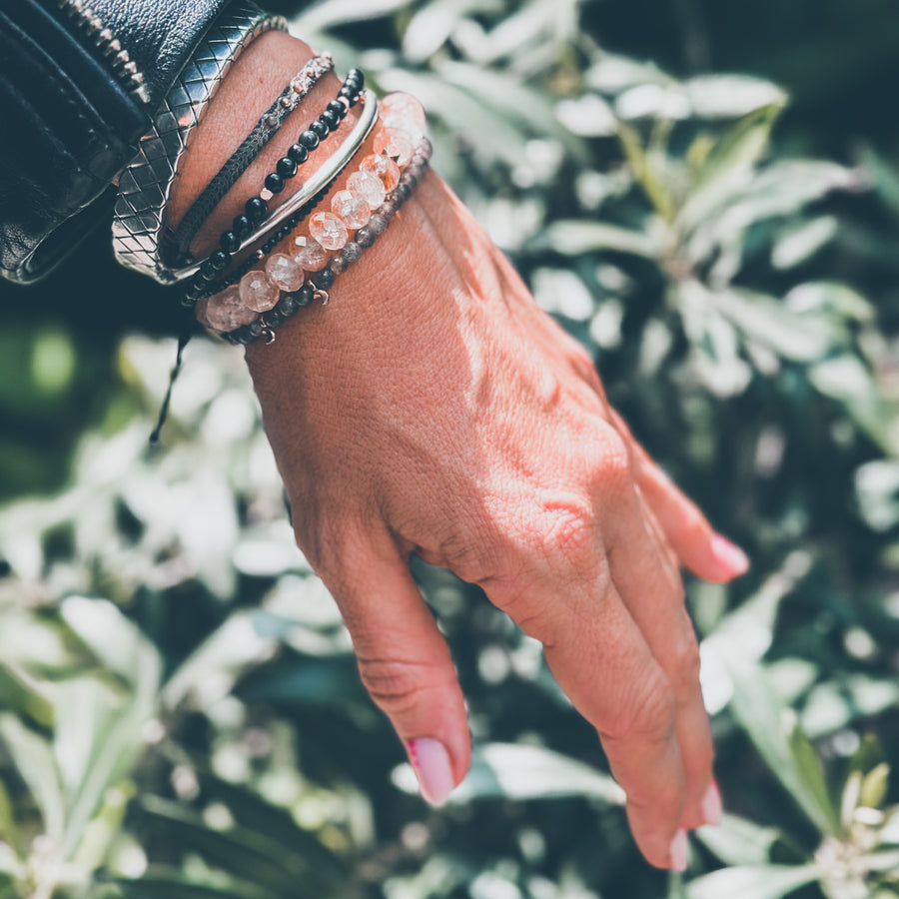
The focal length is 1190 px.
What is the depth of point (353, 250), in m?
0.269
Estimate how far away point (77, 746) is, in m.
0.349
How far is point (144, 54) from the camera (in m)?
0.255
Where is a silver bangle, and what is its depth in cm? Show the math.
Position in the image: (311, 184)
Opposite edges: (173, 280), (377, 118)
Size in the image = √((377 - 173)² + (280 - 118)²) = 260 px
Actual size ≈ 5.9 cm
Depth = focal length · actual size / size in the image = 1190 · 5.9 / 260 = 27.0 cm
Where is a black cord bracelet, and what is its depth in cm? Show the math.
Position in the image: (276, 183)
Opposite edges: (188, 297), (362, 73)
Size in the image = √((362 - 188)² + (297 - 73)²) = 284 px
Actual size ≈ 6.4 cm
Depth = focal length · actual size / size in the image = 1190 · 6.4 / 284 = 26.8 cm
